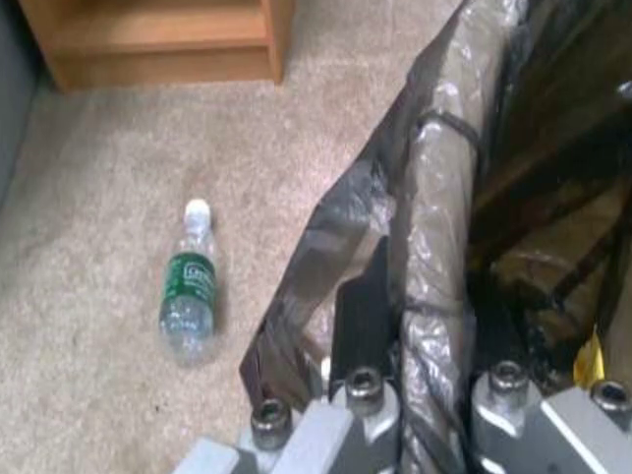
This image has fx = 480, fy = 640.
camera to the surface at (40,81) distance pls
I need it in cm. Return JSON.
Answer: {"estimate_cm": 89.6}
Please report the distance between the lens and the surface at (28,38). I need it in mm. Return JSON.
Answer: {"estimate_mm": 861}
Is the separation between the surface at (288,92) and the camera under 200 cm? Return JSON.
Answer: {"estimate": true}
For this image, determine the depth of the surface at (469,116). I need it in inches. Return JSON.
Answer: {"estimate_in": 4.7}
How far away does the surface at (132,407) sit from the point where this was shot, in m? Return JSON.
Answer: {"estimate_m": 0.543}
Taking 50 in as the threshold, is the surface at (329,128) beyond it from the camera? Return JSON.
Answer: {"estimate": false}
